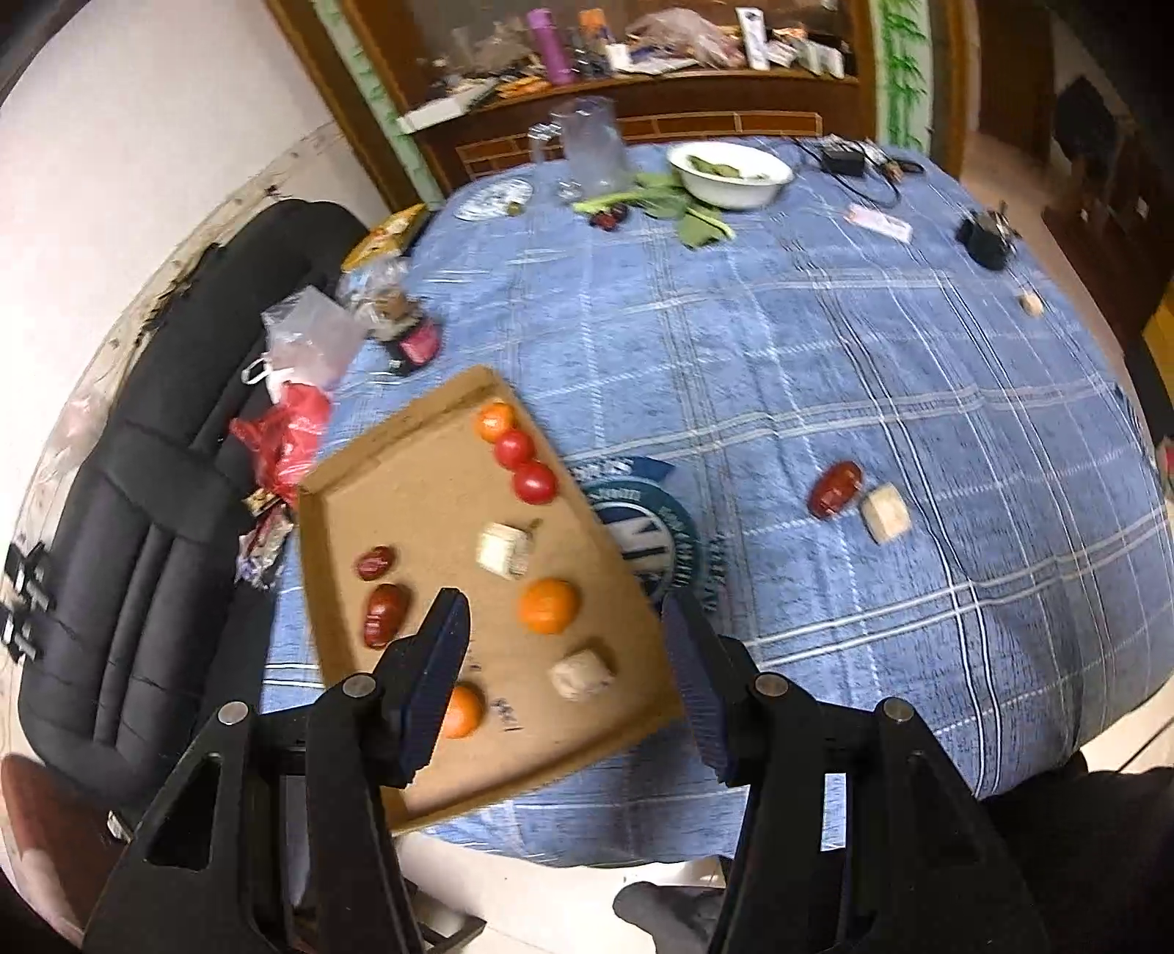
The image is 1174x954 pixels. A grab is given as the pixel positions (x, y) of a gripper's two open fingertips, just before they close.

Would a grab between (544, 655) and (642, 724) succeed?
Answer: No

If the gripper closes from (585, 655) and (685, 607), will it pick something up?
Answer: No

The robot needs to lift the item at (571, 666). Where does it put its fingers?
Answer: [[565, 647], [605, 709]]

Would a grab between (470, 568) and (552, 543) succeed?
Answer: Yes

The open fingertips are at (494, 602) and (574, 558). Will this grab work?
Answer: No

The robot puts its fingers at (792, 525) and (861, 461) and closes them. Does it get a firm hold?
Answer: Yes

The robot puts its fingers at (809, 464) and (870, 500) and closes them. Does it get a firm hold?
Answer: No

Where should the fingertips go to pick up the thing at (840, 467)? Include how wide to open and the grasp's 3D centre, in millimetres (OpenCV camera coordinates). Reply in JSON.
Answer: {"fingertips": [[792, 525], [867, 467]], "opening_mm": 73, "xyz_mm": [175, 9, 260]}

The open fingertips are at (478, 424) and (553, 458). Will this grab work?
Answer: No

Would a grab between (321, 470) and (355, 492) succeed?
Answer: Yes

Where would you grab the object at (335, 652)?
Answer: [[470, 467], [556, 413]]

